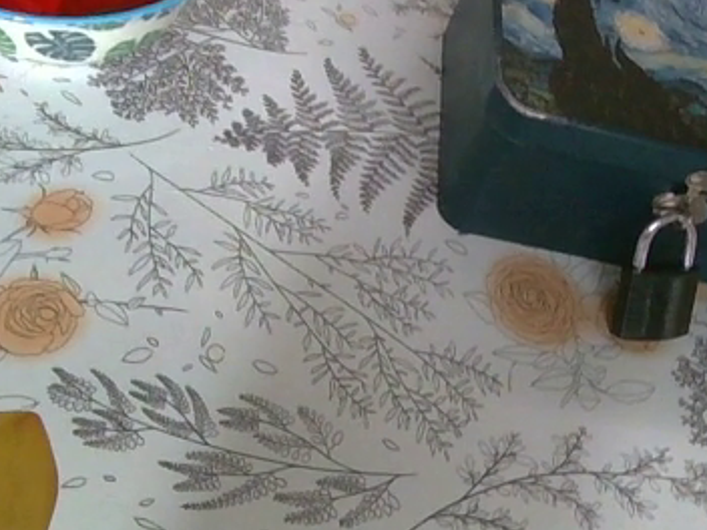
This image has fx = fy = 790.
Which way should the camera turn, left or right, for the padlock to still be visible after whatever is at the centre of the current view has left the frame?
Right
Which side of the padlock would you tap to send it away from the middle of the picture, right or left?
Left
